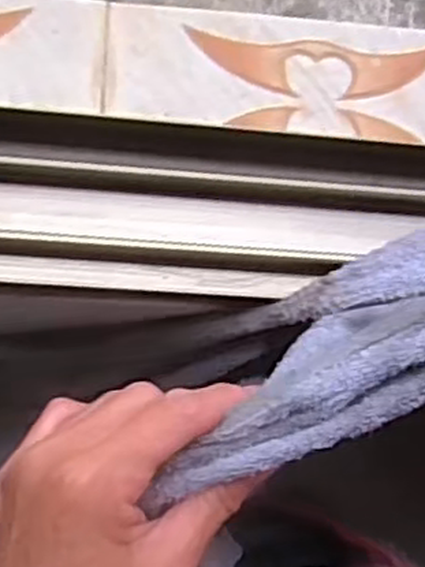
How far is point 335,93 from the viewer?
415 mm

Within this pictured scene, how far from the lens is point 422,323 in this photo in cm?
32.1

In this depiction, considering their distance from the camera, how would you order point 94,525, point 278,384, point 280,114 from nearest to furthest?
point 94,525
point 278,384
point 280,114

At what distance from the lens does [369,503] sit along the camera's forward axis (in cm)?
135.1

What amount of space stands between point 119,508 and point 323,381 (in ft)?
0.282

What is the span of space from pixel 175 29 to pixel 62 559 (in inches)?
10.16

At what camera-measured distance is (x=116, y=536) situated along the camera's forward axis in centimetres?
28.2

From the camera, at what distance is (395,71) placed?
0.425 m

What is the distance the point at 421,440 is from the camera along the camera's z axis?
134.5 cm

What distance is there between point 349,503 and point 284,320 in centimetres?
108.3

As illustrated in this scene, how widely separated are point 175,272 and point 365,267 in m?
0.079

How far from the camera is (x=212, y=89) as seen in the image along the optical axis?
40.9 centimetres

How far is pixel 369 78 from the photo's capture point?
0.421 meters

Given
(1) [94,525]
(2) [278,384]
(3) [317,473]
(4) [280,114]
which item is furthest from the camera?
(3) [317,473]

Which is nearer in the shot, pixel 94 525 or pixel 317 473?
pixel 94 525

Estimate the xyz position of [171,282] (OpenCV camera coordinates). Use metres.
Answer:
(-0.017, 0.000, 0.354)

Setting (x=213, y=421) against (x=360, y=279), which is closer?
(x=213, y=421)

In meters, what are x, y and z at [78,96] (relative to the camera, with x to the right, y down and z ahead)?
(-0.060, -0.084, 0.400)

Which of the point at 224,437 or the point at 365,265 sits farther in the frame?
the point at 365,265

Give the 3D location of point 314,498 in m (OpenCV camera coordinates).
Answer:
(0.167, 0.350, 1.350)

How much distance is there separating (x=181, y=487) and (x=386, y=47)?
0.816 ft

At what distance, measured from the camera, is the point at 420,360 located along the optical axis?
0.316 metres

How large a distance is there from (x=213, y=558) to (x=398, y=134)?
0.290 m
